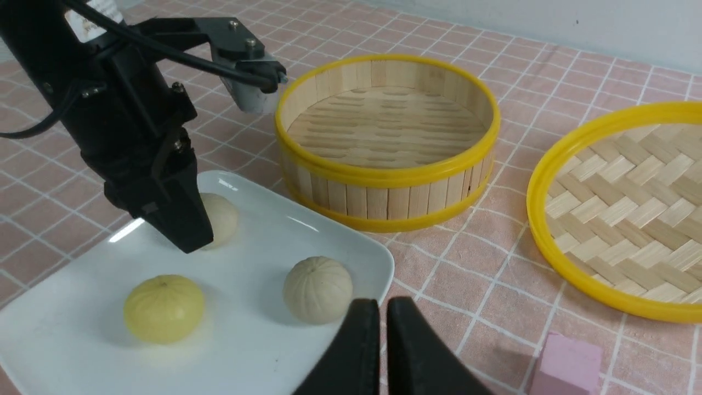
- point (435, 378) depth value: 7.9 cm.
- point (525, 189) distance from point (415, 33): 41.0 cm.
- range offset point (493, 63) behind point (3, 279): 28.2 cm.
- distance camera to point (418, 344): 9.1 cm.
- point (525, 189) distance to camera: 50.7 cm.
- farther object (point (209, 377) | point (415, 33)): Point (415, 33).
